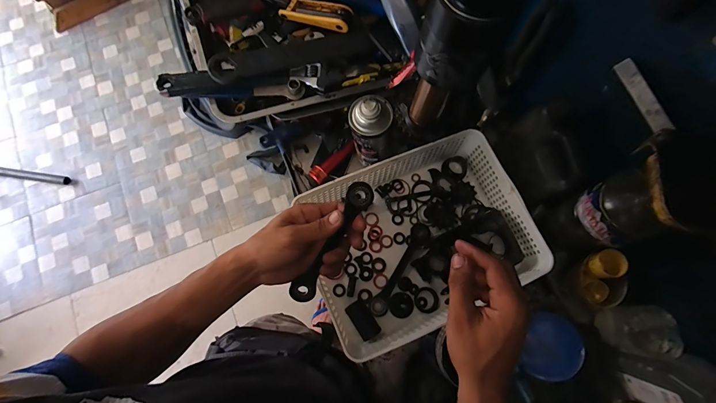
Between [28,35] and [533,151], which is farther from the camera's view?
[28,35]

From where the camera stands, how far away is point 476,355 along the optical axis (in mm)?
302

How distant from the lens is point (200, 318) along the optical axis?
38.7cm

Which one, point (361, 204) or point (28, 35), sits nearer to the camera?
point (361, 204)

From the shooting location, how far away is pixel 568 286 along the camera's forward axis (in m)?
0.560

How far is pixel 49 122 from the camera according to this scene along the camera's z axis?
1639 mm

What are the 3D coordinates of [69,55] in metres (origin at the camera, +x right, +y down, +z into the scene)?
(-1.489, -0.753, 1.720)

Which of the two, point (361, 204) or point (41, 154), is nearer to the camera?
point (361, 204)

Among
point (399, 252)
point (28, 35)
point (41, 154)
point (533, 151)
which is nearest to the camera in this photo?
point (533, 151)

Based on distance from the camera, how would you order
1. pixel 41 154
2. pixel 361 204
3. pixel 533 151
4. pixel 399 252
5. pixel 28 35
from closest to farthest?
pixel 361 204 < pixel 533 151 < pixel 399 252 < pixel 41 154 < pixel 28 35

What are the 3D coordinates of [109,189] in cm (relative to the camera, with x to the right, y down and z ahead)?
(-115.1, -5.7, 154.1)

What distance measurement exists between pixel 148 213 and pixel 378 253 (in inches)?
54.40

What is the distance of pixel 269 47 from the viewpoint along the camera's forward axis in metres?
0.563

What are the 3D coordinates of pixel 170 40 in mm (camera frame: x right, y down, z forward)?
(-982, -841, 1742)

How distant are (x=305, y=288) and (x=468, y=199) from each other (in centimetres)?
32.8

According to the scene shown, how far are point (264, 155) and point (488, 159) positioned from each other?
1.215 meters

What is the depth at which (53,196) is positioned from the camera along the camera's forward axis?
1532mm

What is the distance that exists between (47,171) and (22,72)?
0.575m

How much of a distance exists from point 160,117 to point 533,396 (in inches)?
70.50

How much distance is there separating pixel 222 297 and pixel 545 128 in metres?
0.469

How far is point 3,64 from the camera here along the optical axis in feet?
5.638

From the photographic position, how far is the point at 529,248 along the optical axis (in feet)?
1.714

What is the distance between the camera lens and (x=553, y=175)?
1.516 feet
